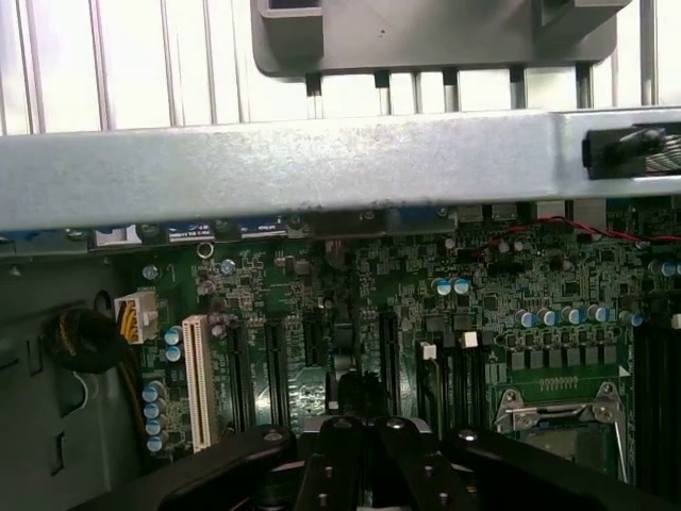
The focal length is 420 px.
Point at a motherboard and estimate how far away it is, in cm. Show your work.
Location: (495, 324)
Edges: (139, 357), (633, 340)
Span in pixels = √((633 - 139)² + (357 - 340)²) = 494 px
Actual span ≈ 27.4 cm
Distance = focal length × actual span / span in pixels = 420 × 27.4 / 494 = 23.3 cm
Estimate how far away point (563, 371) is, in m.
0.233
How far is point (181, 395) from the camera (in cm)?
22.7
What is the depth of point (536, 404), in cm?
23.3
